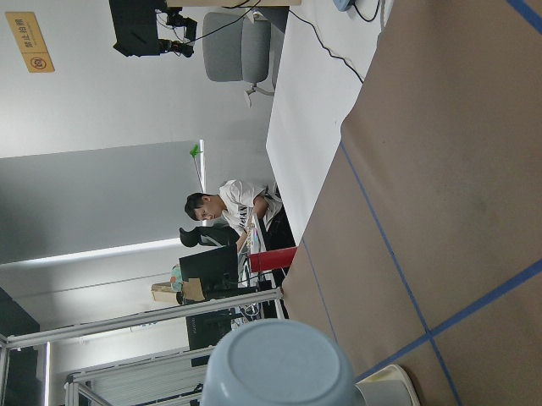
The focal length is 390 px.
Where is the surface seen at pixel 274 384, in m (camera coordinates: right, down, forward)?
(0.001, 0.068, 0.145)

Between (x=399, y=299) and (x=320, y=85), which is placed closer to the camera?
(x=399, y=299)

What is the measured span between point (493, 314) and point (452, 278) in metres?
0.07

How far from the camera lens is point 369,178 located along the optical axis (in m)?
0.70

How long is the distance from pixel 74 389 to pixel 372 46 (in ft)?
5.96

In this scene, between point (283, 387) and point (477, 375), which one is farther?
point (477, 375)

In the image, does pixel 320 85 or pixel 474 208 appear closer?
pixel 474 208

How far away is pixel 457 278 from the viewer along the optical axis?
51.2 cm

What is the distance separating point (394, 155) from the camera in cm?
61.6

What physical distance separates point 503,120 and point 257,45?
2.33 metres

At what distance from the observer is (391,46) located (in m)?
0.58

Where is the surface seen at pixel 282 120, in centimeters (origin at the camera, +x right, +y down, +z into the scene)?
(4.3, -31.5, 151.9)

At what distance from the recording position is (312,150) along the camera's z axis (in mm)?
1249

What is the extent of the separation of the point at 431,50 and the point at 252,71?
225.9cm

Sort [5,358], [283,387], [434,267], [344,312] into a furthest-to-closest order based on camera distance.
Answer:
1. [5,358]
2. [344,312]
3. [434,267]
4. [283,387]

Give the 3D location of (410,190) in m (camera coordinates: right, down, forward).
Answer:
(0.208, -0.016, 0.587)

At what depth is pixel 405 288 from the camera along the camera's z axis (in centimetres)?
63.9

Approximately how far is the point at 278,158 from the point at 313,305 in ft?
2.37

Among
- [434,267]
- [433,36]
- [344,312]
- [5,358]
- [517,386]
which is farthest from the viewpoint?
[5,358]

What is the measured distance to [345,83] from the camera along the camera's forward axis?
97.6 cm

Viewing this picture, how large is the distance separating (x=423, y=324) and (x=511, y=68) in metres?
0.39

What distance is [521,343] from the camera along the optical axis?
0.43m

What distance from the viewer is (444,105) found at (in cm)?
49.2
